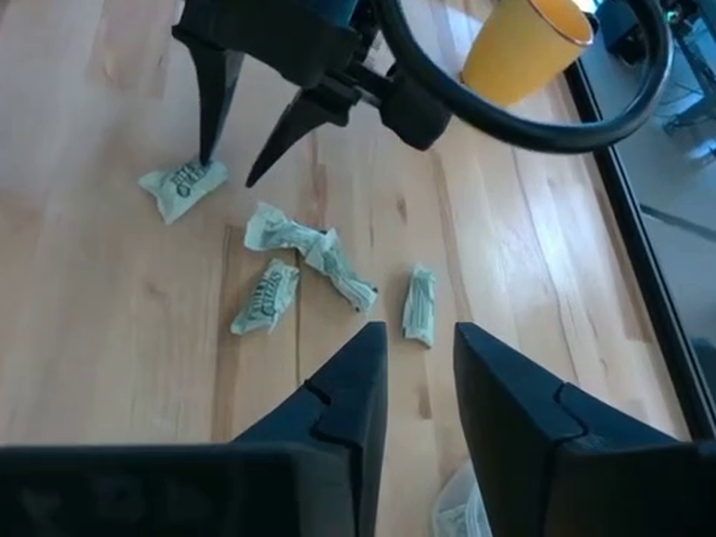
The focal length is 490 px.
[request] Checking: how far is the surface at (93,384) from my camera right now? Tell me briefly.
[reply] Approximately 224 millimetres.
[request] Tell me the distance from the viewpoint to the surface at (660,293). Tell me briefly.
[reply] 455 millimetres.
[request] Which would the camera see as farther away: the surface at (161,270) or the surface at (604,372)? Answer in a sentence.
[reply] I think the surface at (604,372).
